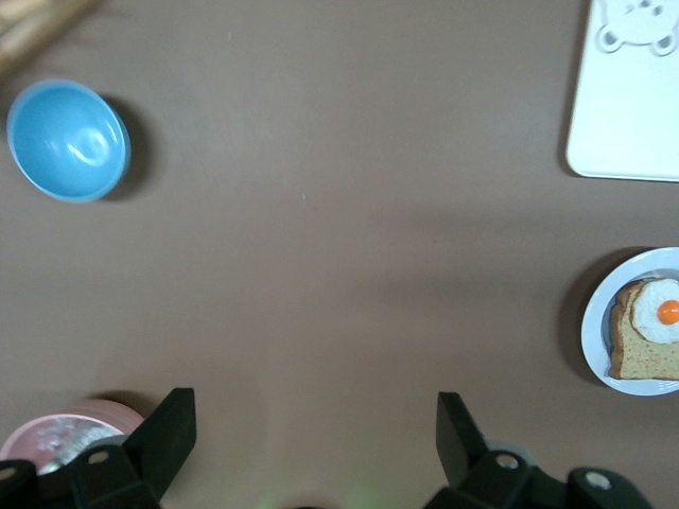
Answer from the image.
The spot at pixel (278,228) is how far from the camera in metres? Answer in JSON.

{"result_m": 0.561}

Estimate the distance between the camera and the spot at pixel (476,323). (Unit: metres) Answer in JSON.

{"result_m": 0.598}

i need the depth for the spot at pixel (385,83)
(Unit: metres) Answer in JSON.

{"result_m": 0.523}

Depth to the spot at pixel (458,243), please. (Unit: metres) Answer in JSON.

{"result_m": 0.572}

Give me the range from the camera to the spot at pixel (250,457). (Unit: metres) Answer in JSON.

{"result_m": 0.636}

